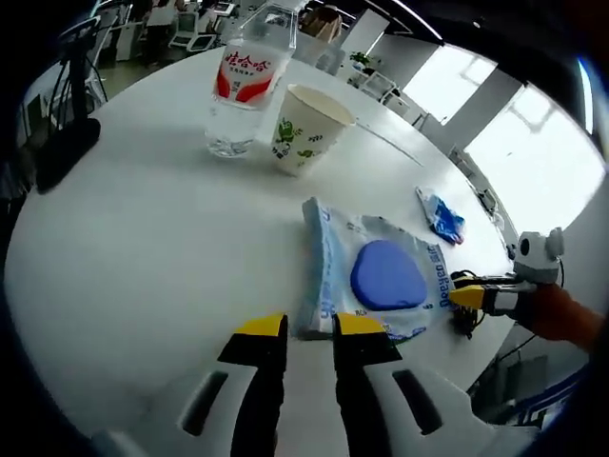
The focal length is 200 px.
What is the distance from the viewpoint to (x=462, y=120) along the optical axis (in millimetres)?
2091

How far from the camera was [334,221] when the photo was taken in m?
0.187

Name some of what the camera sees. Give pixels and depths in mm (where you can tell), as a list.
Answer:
- clear plastic bag [331, 268]
- dark stand [62, 143]
- paper cup [304, 129]: 159 mm
- water bottle [242, 81]

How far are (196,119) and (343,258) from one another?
232mm

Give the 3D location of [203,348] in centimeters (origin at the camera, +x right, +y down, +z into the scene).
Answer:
(-6.4, 7.2, 9.1)

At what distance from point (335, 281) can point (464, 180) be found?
1.431 meters

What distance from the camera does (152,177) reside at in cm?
12.9

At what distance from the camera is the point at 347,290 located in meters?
0.156

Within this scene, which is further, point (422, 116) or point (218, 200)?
point (422, 116)

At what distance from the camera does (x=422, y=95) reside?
2893mm

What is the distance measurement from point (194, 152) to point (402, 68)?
5433 mm

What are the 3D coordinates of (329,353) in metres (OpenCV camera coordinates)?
(0.014, 0.092, 0.124)

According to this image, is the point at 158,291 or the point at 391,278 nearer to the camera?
the point at 158,291

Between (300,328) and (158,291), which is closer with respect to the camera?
(158,291)

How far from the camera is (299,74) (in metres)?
0.510

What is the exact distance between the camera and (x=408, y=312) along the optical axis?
171 millimetres

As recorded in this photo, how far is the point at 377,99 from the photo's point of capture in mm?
2714

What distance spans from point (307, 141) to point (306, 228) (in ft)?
0.256
